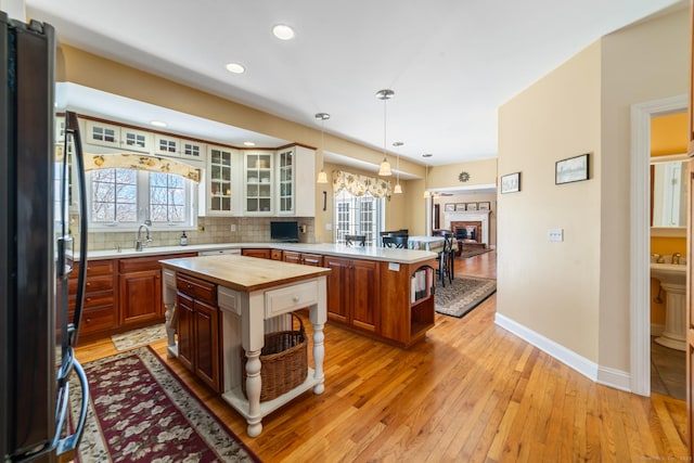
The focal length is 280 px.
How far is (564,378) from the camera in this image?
2.17 metres

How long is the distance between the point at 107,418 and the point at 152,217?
8.72ft

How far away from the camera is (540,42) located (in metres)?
2.21

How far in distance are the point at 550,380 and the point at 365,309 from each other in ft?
5.18

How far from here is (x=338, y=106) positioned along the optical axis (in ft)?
11.4

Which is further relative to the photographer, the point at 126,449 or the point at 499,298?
the point at 499,298

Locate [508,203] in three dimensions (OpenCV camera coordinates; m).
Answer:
(1.82, -0.32, 3.17)

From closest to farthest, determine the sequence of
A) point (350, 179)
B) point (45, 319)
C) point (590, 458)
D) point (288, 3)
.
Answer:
point (45, 319) → point (590, 458) → point (288, 3) → point (350, 179)

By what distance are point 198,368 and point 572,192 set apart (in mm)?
3273

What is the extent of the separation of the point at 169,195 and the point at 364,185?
3678 millimetres

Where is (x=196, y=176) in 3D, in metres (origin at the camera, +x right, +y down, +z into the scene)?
(-2.10, -0.77, 3.91)

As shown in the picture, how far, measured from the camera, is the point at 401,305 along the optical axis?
261 cm

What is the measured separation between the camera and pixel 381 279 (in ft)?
8.99

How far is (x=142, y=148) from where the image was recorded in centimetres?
345

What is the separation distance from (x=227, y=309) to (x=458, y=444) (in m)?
1.51

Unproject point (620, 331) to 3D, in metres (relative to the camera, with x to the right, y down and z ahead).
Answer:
(2.02, 0.74, 2.07)

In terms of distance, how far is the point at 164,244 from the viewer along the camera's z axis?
12.6ft

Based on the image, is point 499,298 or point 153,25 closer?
point 153,25

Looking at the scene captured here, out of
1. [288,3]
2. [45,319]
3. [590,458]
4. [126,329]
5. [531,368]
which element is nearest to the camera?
[45,319]

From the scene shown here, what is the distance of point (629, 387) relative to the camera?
201cm

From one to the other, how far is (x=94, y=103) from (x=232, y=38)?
1.69 m

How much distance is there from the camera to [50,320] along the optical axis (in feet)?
2.11

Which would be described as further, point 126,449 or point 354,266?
point 354,266
